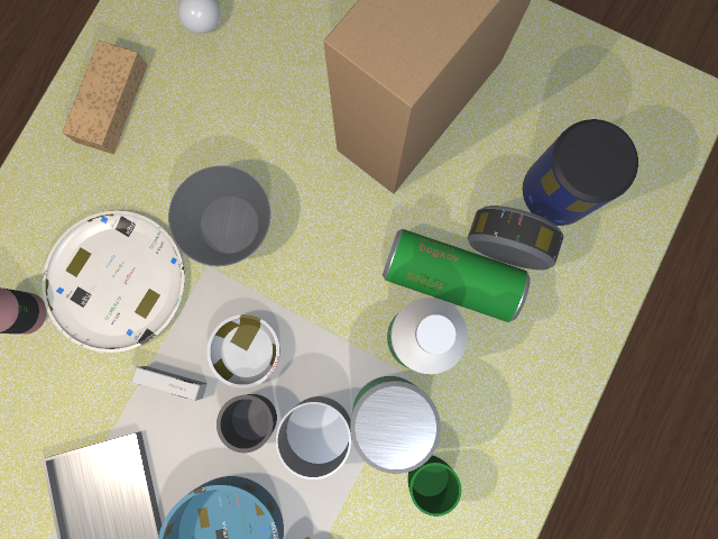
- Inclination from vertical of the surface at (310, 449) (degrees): 90
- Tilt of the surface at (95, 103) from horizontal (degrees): 0
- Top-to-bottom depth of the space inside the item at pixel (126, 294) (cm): 0.8
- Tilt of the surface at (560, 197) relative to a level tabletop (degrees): 90
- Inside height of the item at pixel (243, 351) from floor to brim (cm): 1.9
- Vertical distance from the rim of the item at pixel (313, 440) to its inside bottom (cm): 6.5
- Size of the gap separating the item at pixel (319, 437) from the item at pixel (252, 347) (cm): 3.7
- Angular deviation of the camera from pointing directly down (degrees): 7
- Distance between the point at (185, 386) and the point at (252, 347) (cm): 7.3
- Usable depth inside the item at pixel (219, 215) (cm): 4.4
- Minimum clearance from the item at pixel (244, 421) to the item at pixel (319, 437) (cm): 0.7
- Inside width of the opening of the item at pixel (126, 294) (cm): 13.6
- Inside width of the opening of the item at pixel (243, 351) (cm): 6.4
